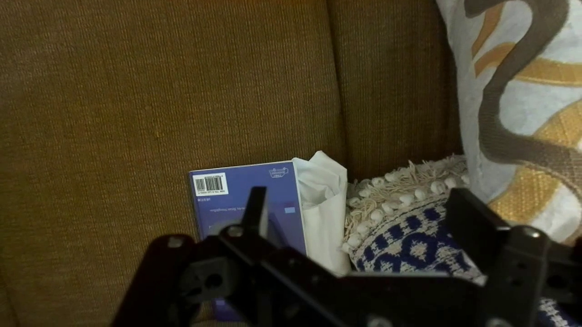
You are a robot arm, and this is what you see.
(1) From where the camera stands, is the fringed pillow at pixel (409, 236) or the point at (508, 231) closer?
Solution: point at (508, 231)
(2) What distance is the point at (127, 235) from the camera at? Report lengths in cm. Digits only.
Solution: 49.4
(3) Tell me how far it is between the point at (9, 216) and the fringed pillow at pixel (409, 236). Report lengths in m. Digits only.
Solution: 0.564
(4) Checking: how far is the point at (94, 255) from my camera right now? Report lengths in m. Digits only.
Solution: 0.501
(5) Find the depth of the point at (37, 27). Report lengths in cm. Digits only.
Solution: 44.7
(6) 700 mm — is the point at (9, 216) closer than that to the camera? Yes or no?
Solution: Yes
